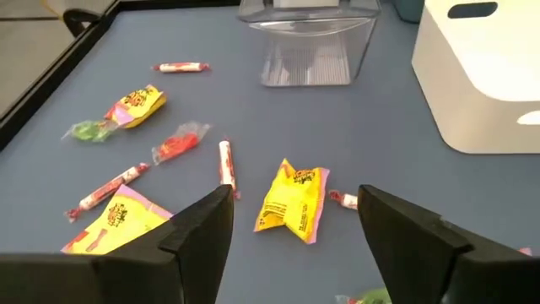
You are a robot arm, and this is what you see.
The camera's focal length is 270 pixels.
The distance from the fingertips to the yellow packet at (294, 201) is 137 mm.
